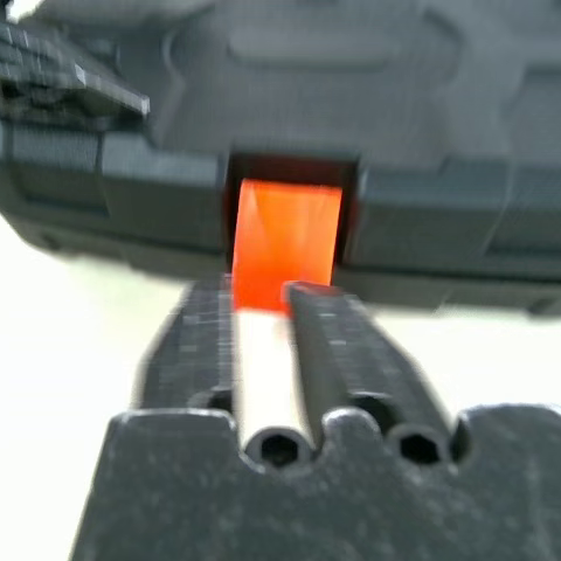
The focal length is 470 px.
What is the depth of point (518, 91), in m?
0.138
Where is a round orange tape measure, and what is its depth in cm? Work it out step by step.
Pixel: (286, 221)
Edge pixels: (235, 243), (333, 252)
Apparent size = √((333 - 235)² + (252 - 243)²) = 98 px
Real size ≈ 2.8 cm
Depth = focal length · real size / apparent size = 470 · 2.8 / 98 = 13.4 cm
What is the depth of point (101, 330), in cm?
17.5
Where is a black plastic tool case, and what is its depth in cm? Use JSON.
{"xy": [456, 113], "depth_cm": 13.3}
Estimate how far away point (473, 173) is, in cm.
12.0
